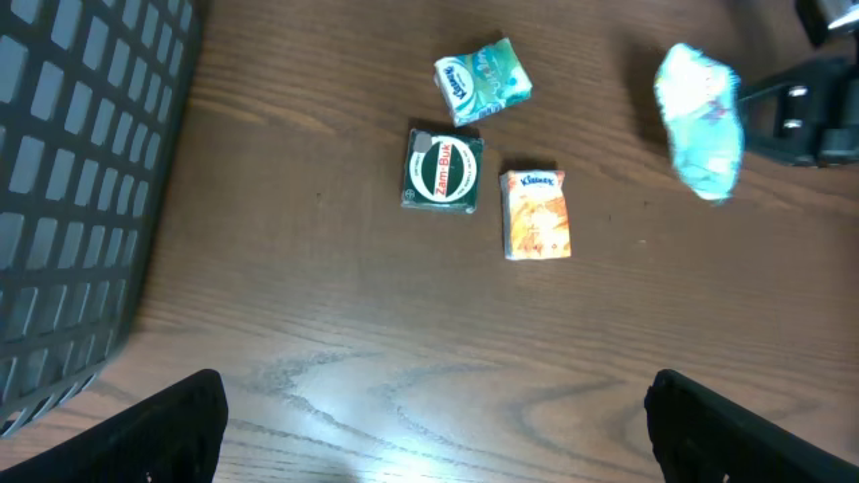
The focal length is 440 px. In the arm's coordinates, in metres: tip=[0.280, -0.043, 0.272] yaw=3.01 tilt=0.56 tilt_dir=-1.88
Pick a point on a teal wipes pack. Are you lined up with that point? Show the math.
Teal wipes pack: pixel (695, 86)
Where the gripper would land: (394, 312)
Error right in the picture ~ 0.205 m
Error up in the picture ~ 0.164 m
Picture right, in the arm's axes = (cos(yaw), sin(yaw)) = (cos(3.01), sin(3.01)) = (-0.991, 0.131)
Picture up, in the arm's axes = (-sin(yaw), cos(yaw)) = (-0.131, -0.991)
Move = error right * picture right + error up * picture up = 0.205 * (-0.991, 0.131) + 0.164 * (-0.131, -0.991) = (-0.225, -0.136) m
New position = tip + move = (0.280, -0.043) + (-0.225, -0.136) = (0.055, -0.179) m
Distance to move = sqrt((-0.225)**2 + (-0.136)**2) = 0.263 m
Lined up (within 0.02 m)? 0.263 >= 0.02, so no
